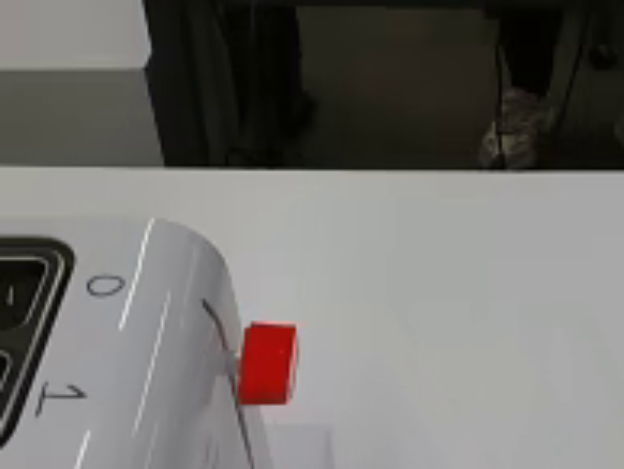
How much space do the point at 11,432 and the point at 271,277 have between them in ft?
1.28

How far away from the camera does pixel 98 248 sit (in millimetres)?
360

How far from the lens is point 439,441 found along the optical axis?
56.7 cm

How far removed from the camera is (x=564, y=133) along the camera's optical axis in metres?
1.90

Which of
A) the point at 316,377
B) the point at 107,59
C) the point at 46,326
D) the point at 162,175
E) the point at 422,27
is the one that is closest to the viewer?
the point at 46,326

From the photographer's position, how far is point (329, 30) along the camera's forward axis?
225.9 cm

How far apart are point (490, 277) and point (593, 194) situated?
119 millimetres

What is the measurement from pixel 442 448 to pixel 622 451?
100 mm

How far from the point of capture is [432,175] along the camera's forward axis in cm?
76.1

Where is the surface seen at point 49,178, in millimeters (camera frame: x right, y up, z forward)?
(-213, 46, 793)

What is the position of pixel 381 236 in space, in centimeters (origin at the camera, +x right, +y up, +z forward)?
(5.0, -0.1, 71.0)

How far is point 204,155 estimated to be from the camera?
1.39 m

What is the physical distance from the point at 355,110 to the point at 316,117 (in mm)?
80

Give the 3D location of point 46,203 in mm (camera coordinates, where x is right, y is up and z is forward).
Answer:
(-209, 24, 768)

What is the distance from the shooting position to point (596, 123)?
1916mm

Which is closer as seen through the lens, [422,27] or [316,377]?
[316,377]

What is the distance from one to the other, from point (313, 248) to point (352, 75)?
1442mm

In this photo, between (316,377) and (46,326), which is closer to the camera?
(46,326)

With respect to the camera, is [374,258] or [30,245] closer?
[30,245]

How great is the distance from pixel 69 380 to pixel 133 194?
1.526 ft

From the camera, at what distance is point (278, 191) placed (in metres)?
0.76

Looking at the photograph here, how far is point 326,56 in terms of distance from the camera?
7.125ft

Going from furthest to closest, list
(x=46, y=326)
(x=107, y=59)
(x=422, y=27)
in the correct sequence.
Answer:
(x=422, y=27), (x=107, y=59), (x=46, y=326)
